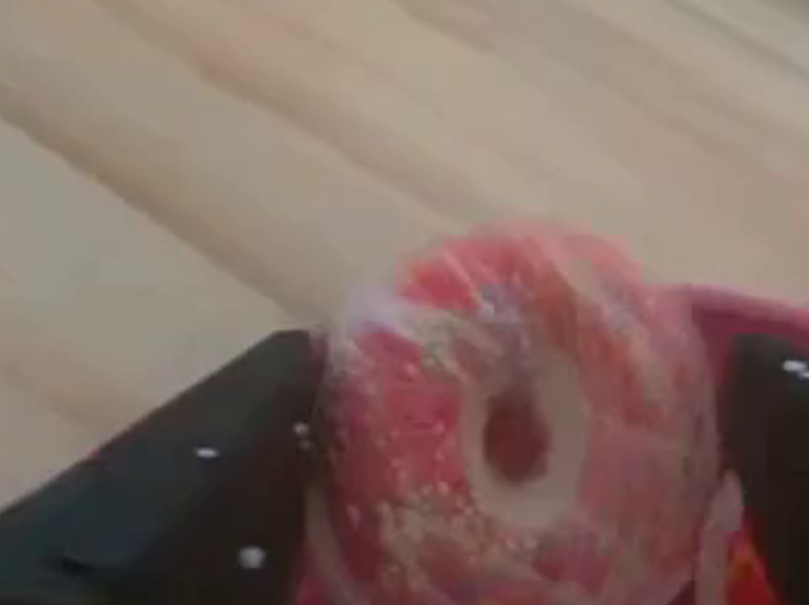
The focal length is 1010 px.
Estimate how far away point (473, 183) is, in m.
0.166
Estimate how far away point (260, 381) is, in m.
0.089
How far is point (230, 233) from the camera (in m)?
0.153
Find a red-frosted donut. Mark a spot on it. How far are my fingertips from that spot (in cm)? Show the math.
Where the fingertips would meet: pixel (535, 376), depth ≈ 10.9 cm
Red-frosted donut: pixel (517, 402), depth ≈ 10.6 cm
Ahead = object depth - fingertip depth = 10.6 - 10.9 = -0.3 cm
Right of the fingertips ≈ -0.2 cm
Down from the fingertips ≈ 0.2 cm
Straight-line distance = √(ahead² + right² + down²) = √((-0.3)² + (-0.2)² + 0.2²) = 0.4 cm
